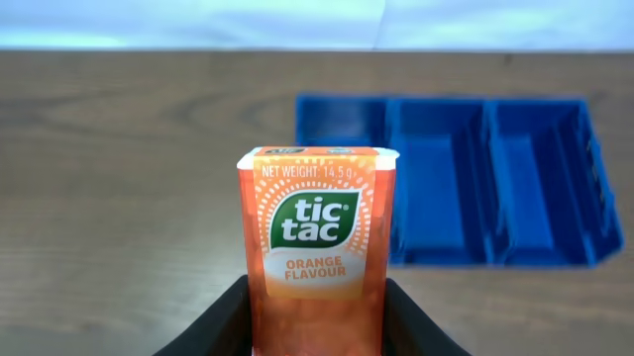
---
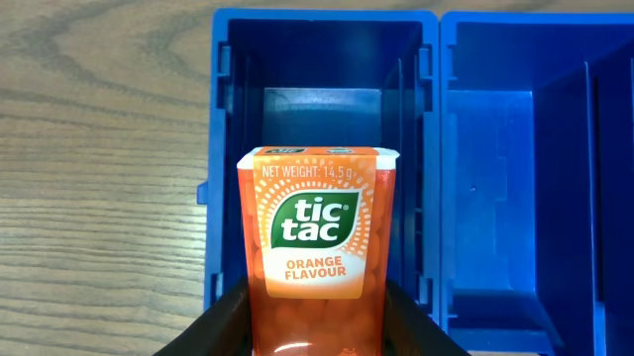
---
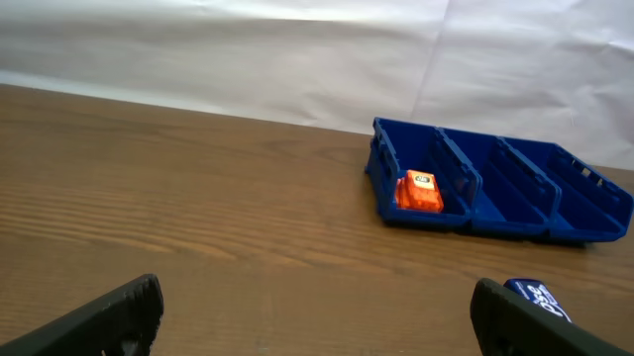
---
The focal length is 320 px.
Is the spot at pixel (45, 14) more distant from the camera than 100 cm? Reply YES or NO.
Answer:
NO
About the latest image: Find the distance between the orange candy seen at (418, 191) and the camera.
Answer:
about 39 cm
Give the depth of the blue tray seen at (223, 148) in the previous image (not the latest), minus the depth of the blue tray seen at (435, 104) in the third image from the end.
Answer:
-19 cm
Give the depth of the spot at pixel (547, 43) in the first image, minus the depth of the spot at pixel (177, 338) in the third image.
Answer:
16 cm
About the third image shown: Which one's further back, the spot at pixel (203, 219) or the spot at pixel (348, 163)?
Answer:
the spot at pixel (348, 163)
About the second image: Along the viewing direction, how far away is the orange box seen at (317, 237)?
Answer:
about 8 cm
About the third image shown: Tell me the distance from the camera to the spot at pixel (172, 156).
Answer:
about 46 cm
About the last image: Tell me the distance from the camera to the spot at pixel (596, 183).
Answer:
about 42 cm
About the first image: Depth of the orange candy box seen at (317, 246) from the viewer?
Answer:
about 8 cm
